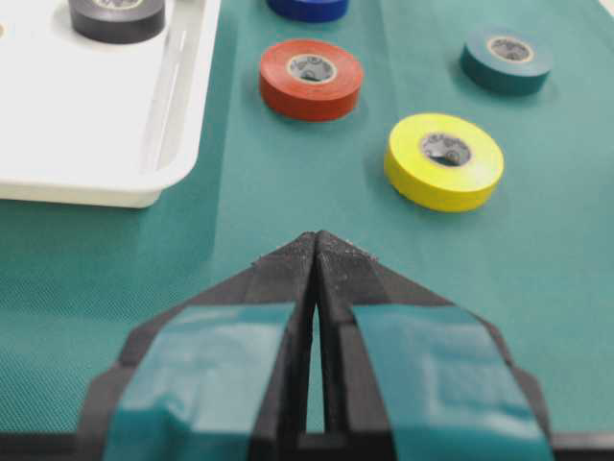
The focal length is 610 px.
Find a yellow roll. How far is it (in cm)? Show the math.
Position in the image: (444, 163)
Edges: (390, 145), (498, 181)
Span in the image = sqrt((498 - 390)^2 + (181 - 145)^2) = 114 px
Real span: about 6.9 cm
Depth = focal length * real span / span in the image = 610 * 6.9 / 114 = 36.9 cm
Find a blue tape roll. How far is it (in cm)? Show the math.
Position in the image: (508, 61)
Edges: (464, 50), (549, 73)
Span in the image = sqrt((549 - 464)^2 + (73 - 50)^2) = 88 px
Real span: about 6.6 cm
Depth = focal length * real span / span in the image = 610 * 6.6 / 88 = 45.8 cm
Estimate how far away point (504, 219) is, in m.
0.376
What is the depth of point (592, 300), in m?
0.340
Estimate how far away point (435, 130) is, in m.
0.401
